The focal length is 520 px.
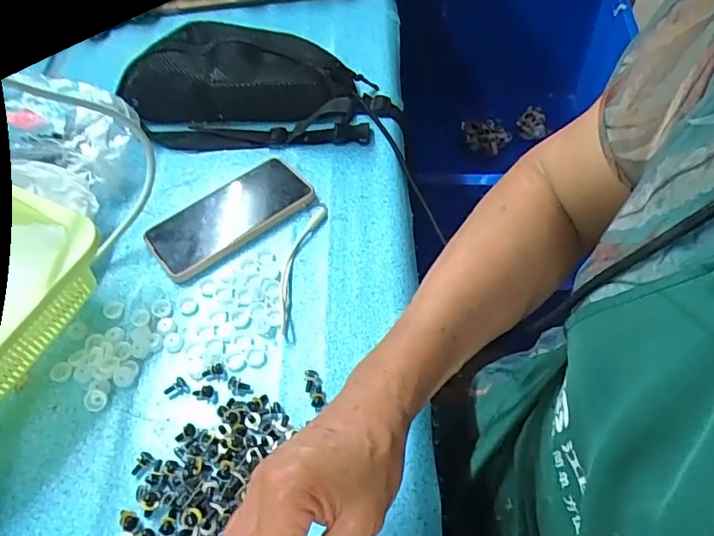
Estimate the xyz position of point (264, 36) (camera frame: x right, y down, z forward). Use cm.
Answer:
(-10.2, -25.6, 57.5)

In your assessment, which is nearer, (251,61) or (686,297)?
(686,297)

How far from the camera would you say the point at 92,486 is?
15.07 inches

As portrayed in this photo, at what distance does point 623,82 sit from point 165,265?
39.2 cm

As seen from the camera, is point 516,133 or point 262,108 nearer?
point 262,108

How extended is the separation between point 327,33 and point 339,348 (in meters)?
0.407

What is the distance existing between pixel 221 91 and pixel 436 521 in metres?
0.457

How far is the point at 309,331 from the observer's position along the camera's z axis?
446mm

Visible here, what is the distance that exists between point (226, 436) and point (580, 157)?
316mm

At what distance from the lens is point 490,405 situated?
49.4cm

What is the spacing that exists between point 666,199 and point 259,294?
1.076 feet

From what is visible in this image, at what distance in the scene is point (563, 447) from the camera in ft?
1.013

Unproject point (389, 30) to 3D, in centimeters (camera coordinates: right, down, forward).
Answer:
(4.2, -30.1, 65.8)

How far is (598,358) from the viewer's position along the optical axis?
0.244 meters

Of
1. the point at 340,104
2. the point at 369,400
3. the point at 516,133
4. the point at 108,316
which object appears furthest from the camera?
the point at 516,133

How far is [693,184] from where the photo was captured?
216 millimetres

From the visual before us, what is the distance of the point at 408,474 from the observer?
37.0cm

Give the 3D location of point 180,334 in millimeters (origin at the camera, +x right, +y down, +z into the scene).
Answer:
(-152, 57, 447)

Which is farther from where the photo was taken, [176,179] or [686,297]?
[176,179]

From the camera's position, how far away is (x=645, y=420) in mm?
216

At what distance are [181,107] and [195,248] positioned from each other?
20.6 cm

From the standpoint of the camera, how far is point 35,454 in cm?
39.9

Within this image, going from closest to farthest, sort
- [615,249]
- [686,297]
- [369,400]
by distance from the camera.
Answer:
[686,297]
[615,249]
[369,400]
